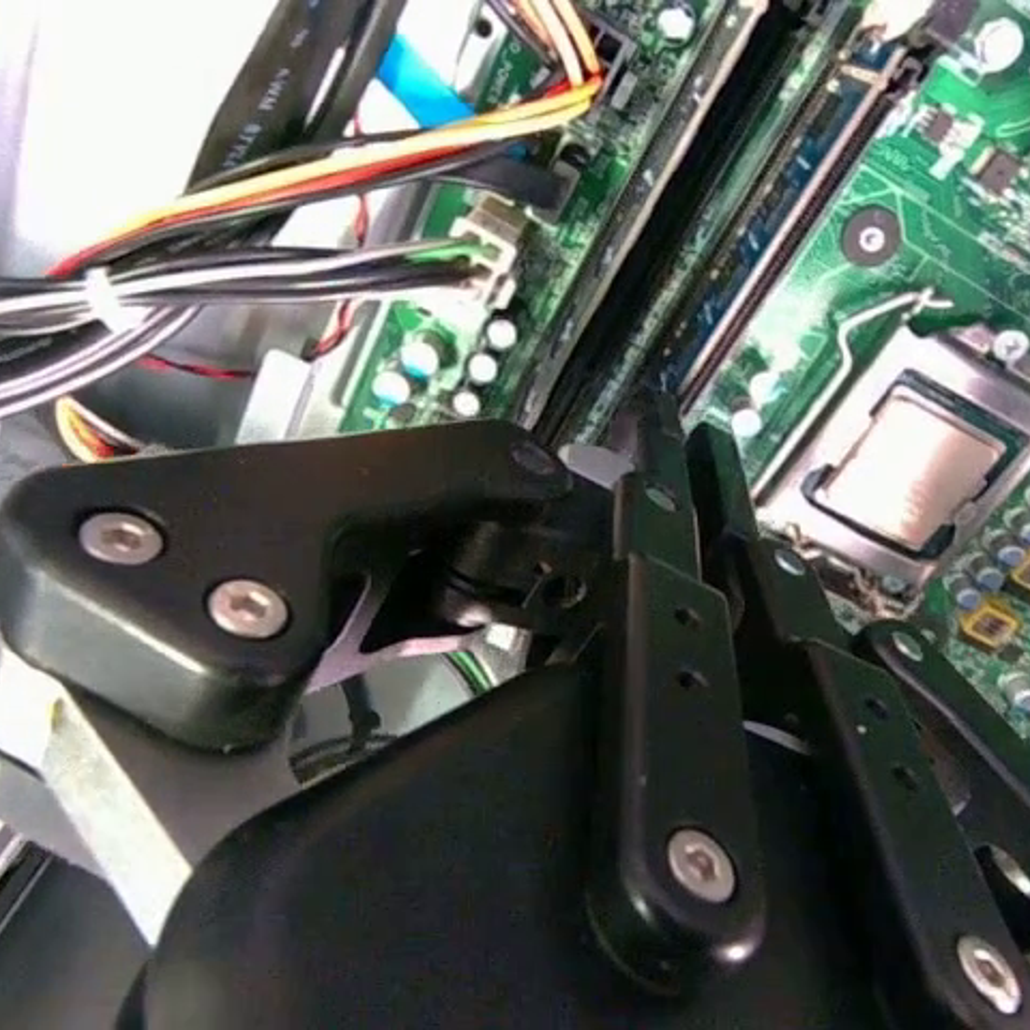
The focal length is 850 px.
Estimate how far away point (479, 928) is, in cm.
6.1
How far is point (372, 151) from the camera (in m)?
0.12
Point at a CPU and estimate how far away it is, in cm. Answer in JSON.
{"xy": [917, 460], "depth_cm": 18.9}
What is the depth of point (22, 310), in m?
0.12
